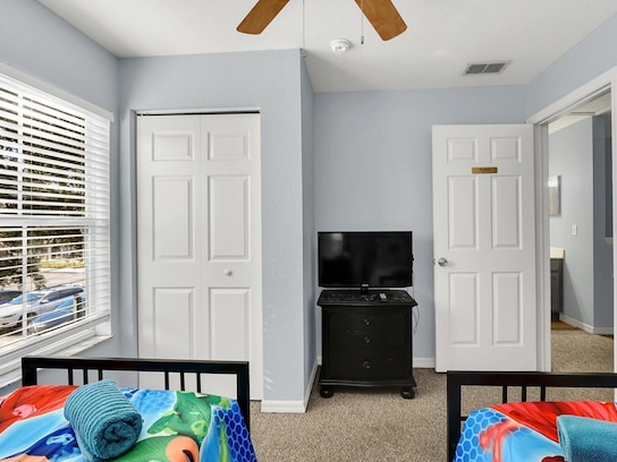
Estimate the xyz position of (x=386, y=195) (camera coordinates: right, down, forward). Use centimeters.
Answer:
(70, -33, 360)

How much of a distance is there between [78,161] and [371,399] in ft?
8.62

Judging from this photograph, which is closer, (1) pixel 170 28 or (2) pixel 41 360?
(2) pixel 41 360

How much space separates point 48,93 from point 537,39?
3046 mm

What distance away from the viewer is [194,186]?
283 centimetres

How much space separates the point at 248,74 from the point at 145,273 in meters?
1.63

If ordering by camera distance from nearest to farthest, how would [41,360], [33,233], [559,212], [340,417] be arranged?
[41,360]
[33,233]
[340,417]
[559,212]

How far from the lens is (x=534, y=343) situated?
11.0ft

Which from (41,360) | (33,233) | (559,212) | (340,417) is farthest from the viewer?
(559,212)

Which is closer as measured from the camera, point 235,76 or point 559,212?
point 235,76

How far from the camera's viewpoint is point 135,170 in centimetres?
284

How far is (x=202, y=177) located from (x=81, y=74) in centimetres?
99

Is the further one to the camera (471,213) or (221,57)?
(471,213)

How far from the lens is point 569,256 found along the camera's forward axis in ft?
16.4

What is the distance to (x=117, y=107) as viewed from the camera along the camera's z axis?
2.79 meters

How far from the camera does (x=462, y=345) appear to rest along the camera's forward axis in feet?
11.1

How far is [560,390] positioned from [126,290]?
3371 mm

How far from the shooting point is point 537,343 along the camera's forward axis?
3407 millimetres

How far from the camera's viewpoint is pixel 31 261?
209 centimetres

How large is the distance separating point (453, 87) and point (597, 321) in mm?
3210

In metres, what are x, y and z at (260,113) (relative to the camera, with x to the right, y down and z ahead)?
(-0.34, -0.83, 2.76)

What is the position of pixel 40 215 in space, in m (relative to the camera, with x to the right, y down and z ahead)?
(-1.53, -0.09, 2.17)

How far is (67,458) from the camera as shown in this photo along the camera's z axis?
3.52ft
